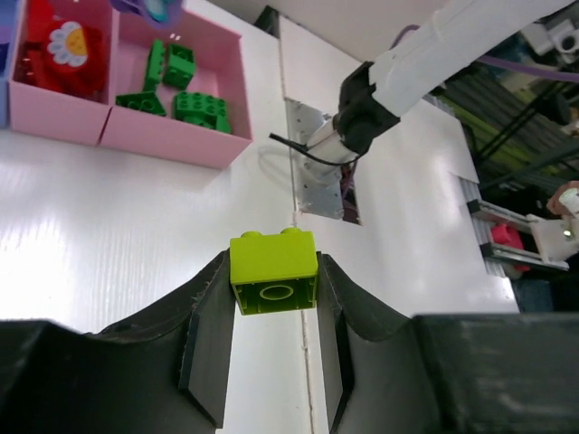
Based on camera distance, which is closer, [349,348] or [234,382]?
[349,348]

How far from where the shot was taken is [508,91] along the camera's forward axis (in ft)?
14.23

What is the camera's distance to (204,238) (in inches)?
15.98

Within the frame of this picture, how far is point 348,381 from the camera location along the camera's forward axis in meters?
0.07

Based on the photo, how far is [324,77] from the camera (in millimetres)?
668

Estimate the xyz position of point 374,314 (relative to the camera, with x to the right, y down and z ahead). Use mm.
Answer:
(19, 23, 83)

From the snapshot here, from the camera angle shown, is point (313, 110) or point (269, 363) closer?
point (269, 363)

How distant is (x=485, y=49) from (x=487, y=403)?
1.361 feet

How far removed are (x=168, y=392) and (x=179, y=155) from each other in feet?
1.23

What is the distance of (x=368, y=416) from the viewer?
0.06 m

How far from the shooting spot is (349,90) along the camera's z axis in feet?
1.49

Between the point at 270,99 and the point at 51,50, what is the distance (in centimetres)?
30.4

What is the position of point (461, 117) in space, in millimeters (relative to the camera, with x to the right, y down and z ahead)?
(1516, -892, 3162)

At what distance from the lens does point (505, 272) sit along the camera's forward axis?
824 millimetres

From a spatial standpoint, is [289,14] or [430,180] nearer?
[289,14]

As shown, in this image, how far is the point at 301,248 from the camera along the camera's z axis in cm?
13.4

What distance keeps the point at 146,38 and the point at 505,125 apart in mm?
4265

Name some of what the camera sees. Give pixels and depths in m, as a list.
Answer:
- yellow-green brick [273,258]: 0.131 m
